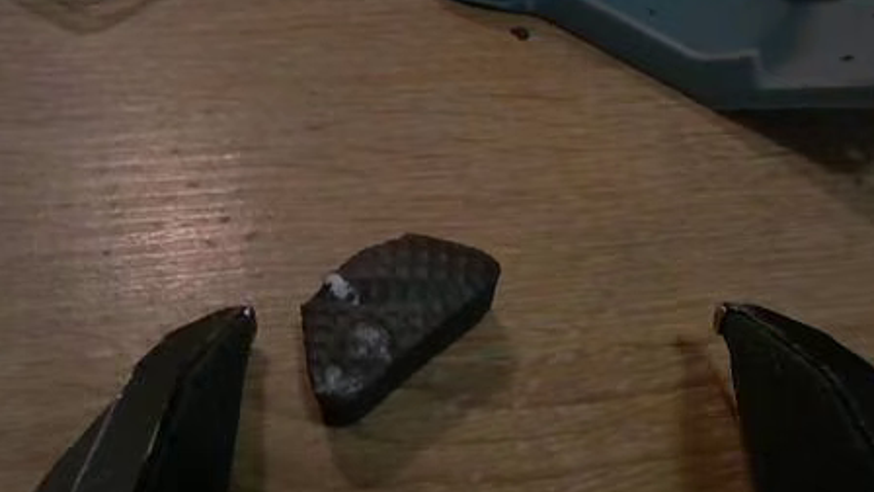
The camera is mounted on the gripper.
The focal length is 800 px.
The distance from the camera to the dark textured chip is 10.2 cm.
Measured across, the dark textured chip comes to 1.7 cm.
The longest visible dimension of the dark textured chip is 2.8 cm.
